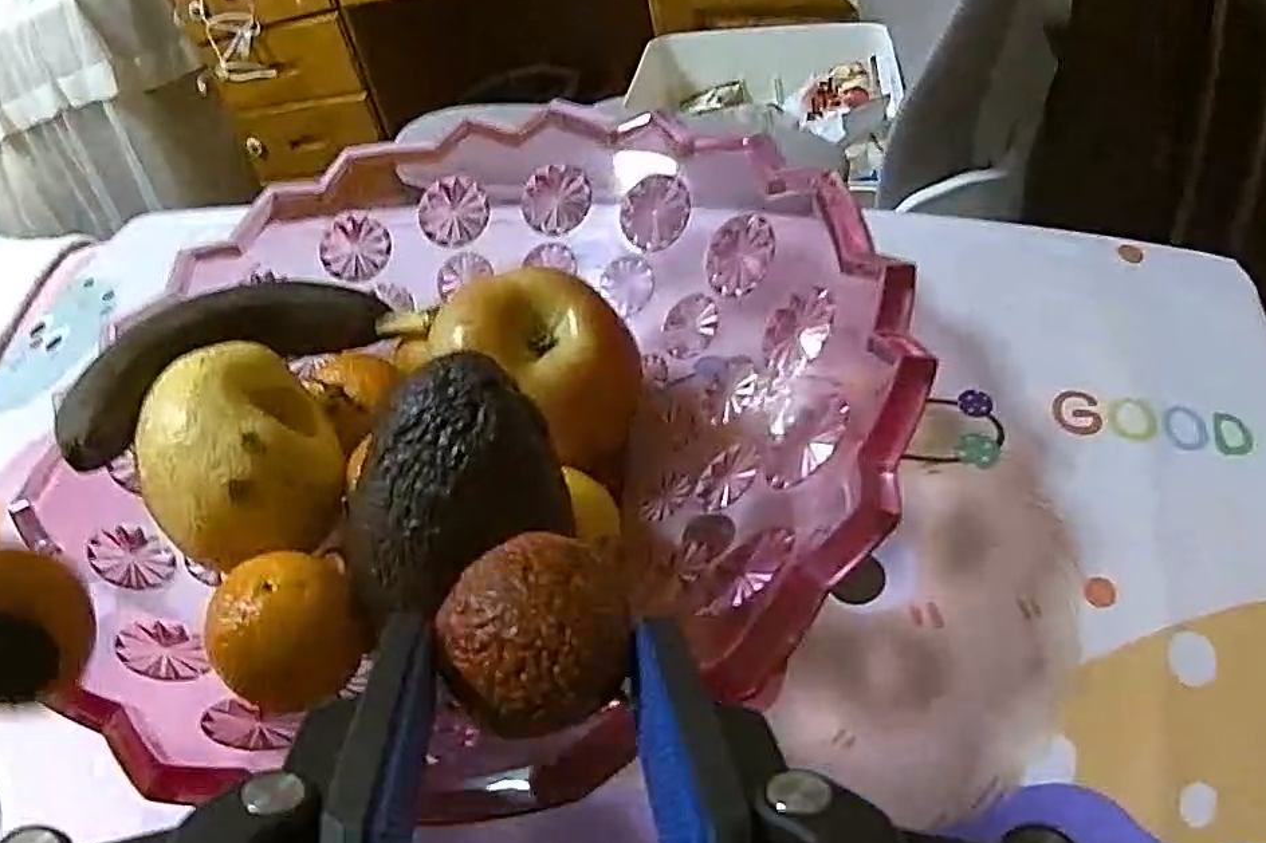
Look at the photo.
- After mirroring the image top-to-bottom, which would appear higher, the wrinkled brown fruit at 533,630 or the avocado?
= the wrinkled brown fruit
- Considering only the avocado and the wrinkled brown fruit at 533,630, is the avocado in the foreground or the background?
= the background
